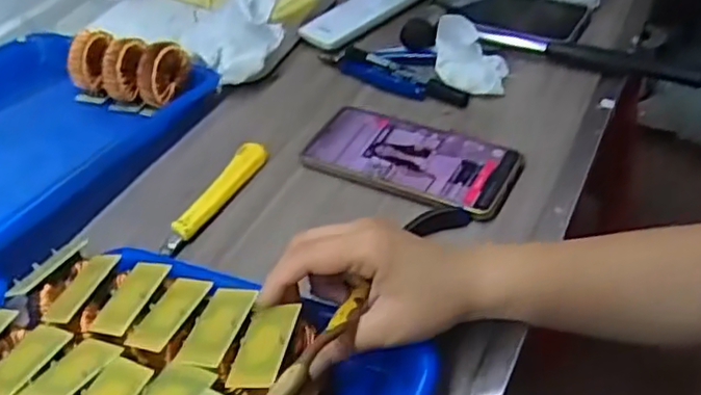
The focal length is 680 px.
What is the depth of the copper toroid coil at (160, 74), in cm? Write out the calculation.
Edges: (160, 41), (160, 107)
True span across the view ≈ 5.9 cm
Apparent span = 107 - 41 = 66 px
Depth = focal length · true span / apparent span = 680 · 5.9 / 66 = 60.8 cm
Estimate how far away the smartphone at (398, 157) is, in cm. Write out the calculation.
Edges: (319, 130), (509, 189)
True span across the view ≈ 16.1 cm
Apparent span = √((509 - 319)² + (189 - 130)²) = 199 px
Depth = focal length · true span / apparent span = 680 · 16.1 / 199 = 55.0 cm
